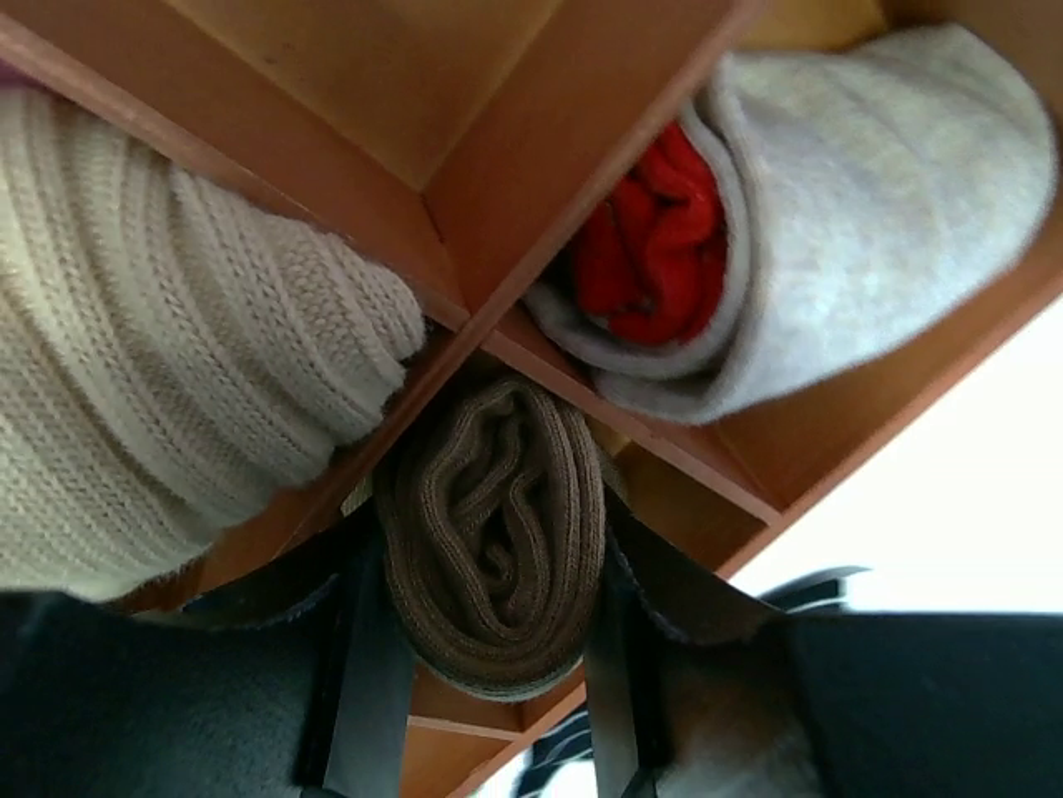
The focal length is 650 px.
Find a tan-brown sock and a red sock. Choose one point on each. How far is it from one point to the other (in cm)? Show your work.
Tan-brown sock: pixel (490, 574), depth ≈ 10.4 cm
Red sock: pixel (658, 241), depth ≈ 8.6 cm
Gap across the image ≈ 5.4 cm
Depth gap = 10.4 - 8.6 = 1.8 cm
Distance = sqrt(gap across the image^2 + depth gap^2) = sqrt(5.4^2 + 1.8^2) = 5.7 cm
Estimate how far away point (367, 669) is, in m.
0.09
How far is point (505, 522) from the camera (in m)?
0.11
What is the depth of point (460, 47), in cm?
9.7
